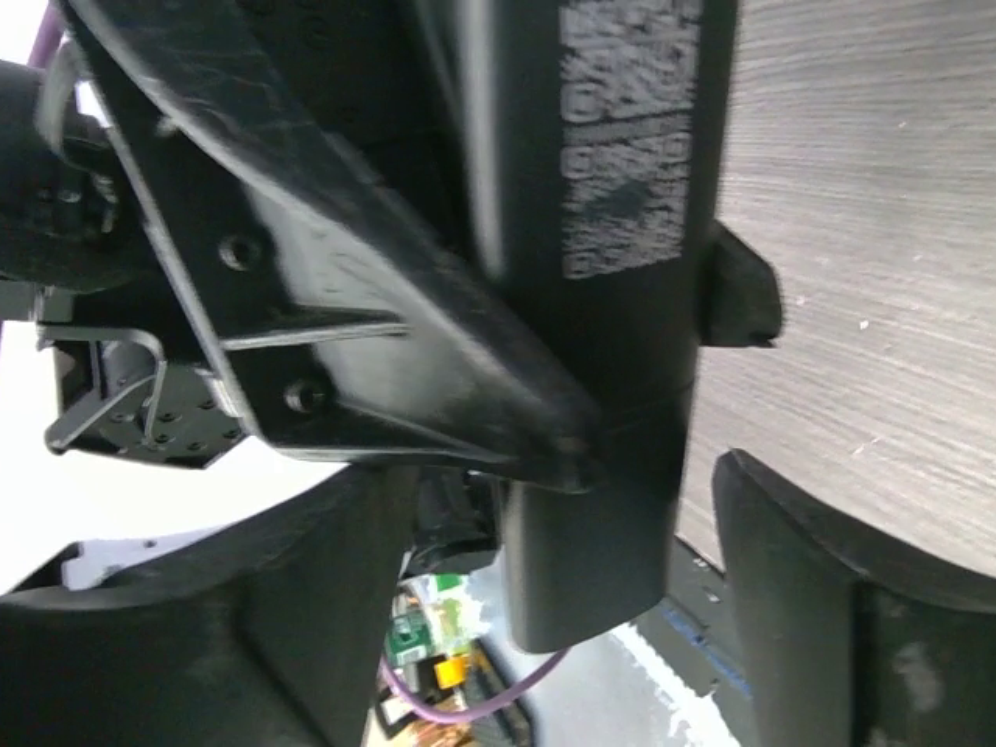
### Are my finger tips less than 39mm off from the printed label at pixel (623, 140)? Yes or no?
No

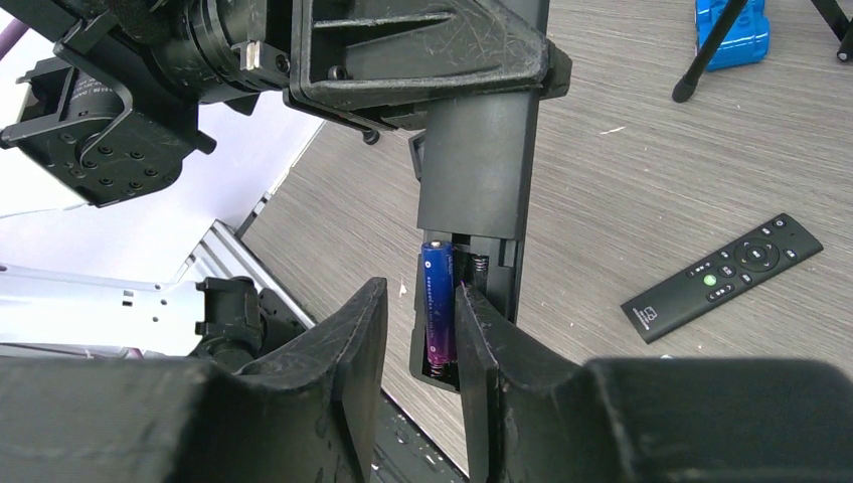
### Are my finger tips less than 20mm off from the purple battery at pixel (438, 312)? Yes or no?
Yes

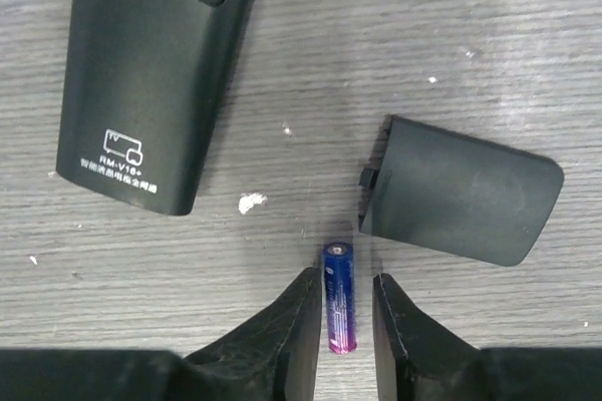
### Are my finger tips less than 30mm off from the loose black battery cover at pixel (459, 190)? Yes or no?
No

